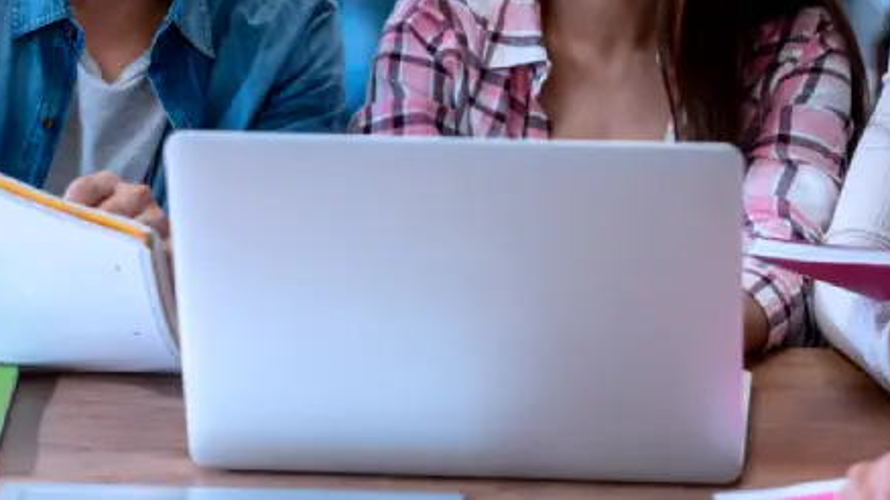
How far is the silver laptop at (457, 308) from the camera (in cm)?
230.3
